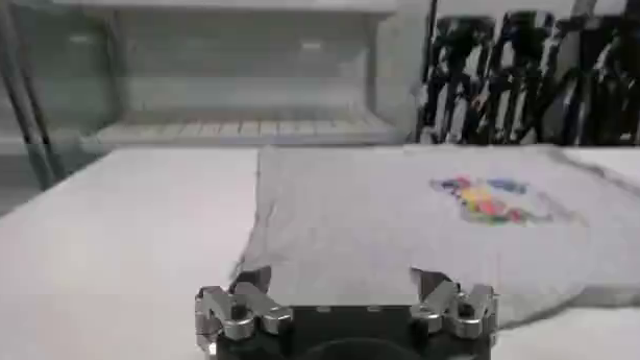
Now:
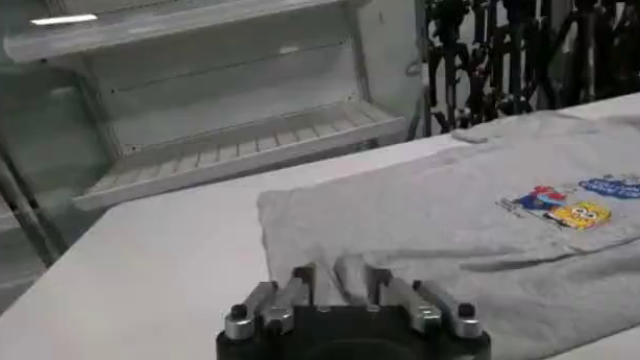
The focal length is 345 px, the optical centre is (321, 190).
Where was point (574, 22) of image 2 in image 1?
[576, 78]
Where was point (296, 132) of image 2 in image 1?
[297, 122]
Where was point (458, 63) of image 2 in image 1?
[459, 90]
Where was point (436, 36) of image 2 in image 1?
[444, 60]
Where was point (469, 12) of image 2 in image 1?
[478, 45]
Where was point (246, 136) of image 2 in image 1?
[250, 116]
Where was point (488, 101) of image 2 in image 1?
[481, 132]
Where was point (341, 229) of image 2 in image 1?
[310, 204]
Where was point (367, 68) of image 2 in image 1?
[376, 78]
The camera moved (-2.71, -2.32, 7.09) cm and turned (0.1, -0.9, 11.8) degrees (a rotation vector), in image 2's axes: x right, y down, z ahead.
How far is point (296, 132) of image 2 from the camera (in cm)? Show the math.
Same point in image 1: (297, 122)
Lens distortion: small
Corrected for the turn = (297, 122) rotated by (-0.1, 0.9, -11.8) degrees = (289, 128)
Disparity in x = 289 − 296 = -7 px, too small to triangulate
Estimated depth ≈ 106.9 cm
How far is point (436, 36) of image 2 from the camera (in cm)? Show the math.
Same point in image 1: (444, 60)
Lens distortion: small
Corrected for the turn = (444, 60) rotated by (-0.1, 0.9, -11.8) degrees = (421, 37)
Disparity in x = 421 − 436 = -15 px
Pixels from centre = 421 − 321 = 100 px
Depth = (focal length × move right − pixels from centre × move ahead) / disparity = (345 × (-2.71) − 100 × 7.09) / (-15) = (-934.95 − 709) / (-15) = -1643.95 / (-15) = 109.6 cm
